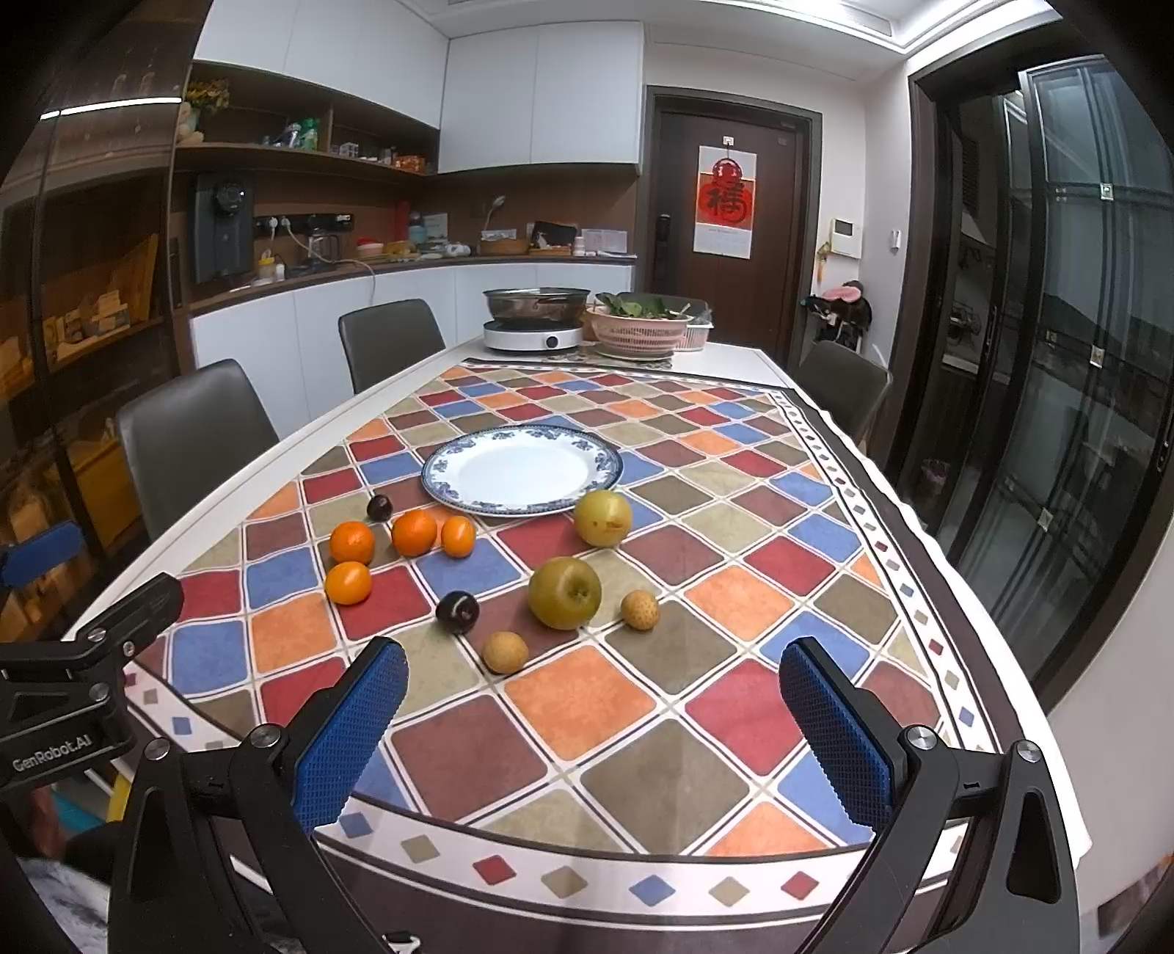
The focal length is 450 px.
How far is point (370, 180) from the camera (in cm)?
160.0
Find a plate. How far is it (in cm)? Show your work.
Location: (523, 468)
Edge pixels: (423, 470), (621, 470)
Span in the image = 621 - 423 = 198 px
True span ≈ 21.5 cm
Distance = focal length × true span / span in the image = 450 × 21.5 / 198 = 48.9 cm
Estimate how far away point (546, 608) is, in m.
0.281
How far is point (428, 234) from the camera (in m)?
2.137
